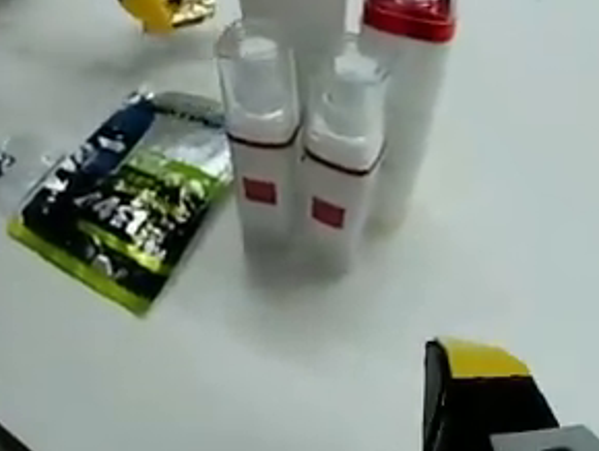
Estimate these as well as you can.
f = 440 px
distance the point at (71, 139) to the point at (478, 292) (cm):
29.3
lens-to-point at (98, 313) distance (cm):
21.4
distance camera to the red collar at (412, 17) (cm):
14.8
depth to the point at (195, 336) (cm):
21.1
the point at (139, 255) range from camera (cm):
23.2
